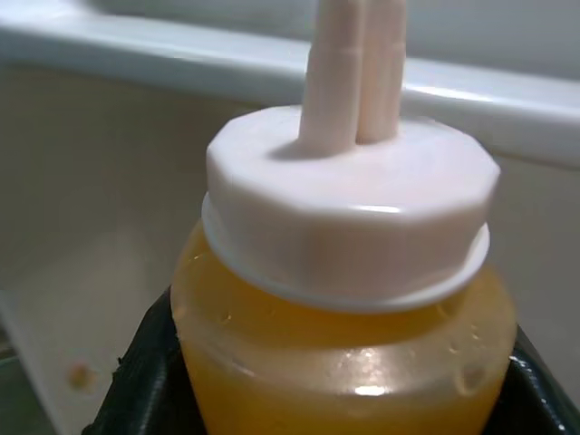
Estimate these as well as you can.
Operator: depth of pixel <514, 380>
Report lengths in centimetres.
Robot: 6.0 centimetres
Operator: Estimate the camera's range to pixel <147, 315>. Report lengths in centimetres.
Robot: 6.5 centimetres
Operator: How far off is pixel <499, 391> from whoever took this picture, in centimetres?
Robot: 6.1 centimetres
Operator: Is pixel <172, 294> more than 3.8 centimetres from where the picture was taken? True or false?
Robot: true
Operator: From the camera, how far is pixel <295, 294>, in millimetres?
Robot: 56 millimetres
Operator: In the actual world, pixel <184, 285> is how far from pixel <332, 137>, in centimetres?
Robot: 3.5 centimetres
